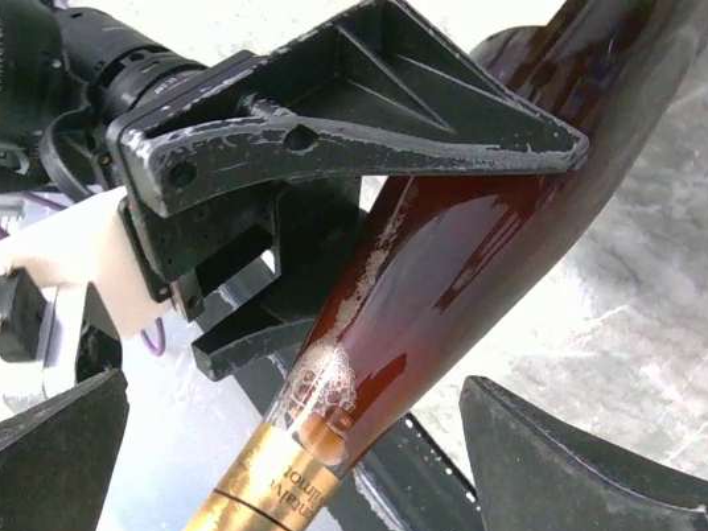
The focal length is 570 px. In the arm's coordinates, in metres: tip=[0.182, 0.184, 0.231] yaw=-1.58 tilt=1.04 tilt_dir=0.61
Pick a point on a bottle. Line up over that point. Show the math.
Bottle: pixel (468, 237)
Where the gripper would land: (346, 374)
Error right in the image ≈ 0.019 m
Error up in the image ≈ 0.039 m
Image right, in the arm's axes = (cos(yaw), sin(yaw)) = (cos(-1.58), sin(-1.58)) = (-0.009, -1.000)
Image up, in the arm's axes = (-sin(yaw), cos(yaw)) = (1.000, -0.009)
Move = error right * image right + error up * image up = 0.019 * (-0.009, -1.000) + 0.039 * (1.000, -0.009) = (0.039, -0.019) m
Goal = tip + move = (0.182, 0.184) + (0.039, -0.019) = (0.221, 0.165) m
Distance to move = sqrt(0.039^2 + (-0.019)^2) = 0.043 m
Lined up already (within 0.02 m)? 0.043 >= 0.02, so no
